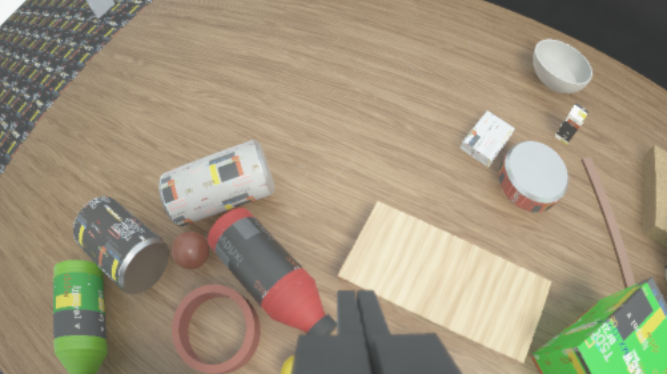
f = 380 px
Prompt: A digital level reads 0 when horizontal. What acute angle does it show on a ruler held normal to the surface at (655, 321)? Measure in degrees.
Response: 90 degrees

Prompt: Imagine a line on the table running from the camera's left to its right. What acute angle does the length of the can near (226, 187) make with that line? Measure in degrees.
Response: 18 degrees

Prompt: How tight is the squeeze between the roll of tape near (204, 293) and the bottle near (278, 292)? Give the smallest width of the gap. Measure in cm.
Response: 0.8 cm

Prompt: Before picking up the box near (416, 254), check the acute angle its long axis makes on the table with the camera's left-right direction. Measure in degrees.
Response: 28 degrees

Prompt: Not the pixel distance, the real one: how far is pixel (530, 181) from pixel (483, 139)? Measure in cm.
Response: 8.2 cm

